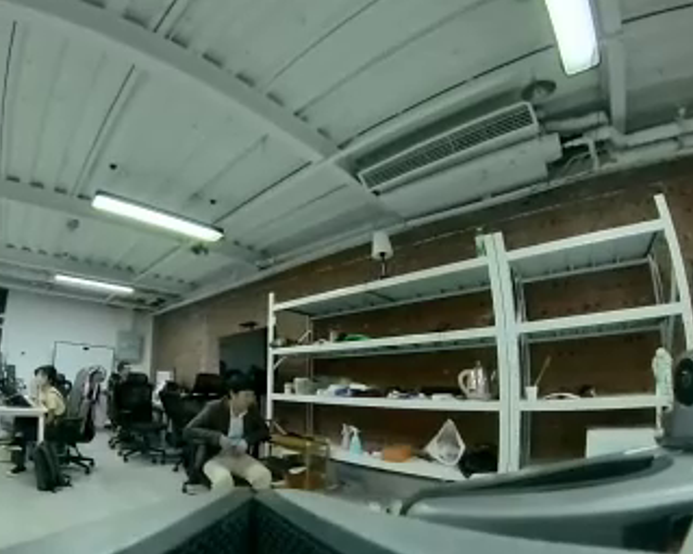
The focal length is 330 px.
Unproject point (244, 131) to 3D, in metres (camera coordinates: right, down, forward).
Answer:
(-0.676, -1.061, 2.217)

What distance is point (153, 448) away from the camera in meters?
3.493

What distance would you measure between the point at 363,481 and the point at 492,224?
2.368m

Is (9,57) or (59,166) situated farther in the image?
(59,166)

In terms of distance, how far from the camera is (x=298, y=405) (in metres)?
3.241

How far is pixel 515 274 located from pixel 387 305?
1.110 meters

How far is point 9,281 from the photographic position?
3404 mm

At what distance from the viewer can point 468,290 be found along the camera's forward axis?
103.69 inches

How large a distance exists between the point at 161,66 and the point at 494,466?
2.748 metres

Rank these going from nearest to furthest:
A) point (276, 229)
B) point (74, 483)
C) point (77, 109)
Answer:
1. point (77, 109)
2. point (74, 483)
3. point (276, 229)

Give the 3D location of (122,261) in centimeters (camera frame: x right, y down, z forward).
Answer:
(-323.2, -32.1, 411.2)

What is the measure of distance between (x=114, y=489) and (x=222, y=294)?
308.1cm

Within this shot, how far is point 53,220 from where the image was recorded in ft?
8.982

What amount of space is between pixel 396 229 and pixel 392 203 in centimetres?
39.3

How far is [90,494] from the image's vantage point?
189.9 centimetres

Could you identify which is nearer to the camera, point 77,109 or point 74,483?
point 77,109

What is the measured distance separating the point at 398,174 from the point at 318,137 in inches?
24.44

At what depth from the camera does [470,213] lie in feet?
9.146

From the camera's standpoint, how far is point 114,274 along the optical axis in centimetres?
424.3

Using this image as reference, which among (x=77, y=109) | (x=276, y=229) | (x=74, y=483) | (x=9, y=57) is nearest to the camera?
(x=9, y=57)

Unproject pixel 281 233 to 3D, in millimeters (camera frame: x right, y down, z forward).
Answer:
(-745, -523, 3841)

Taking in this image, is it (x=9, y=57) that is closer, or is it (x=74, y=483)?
(x=9, y=57)

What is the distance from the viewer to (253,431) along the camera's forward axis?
85.46 inches
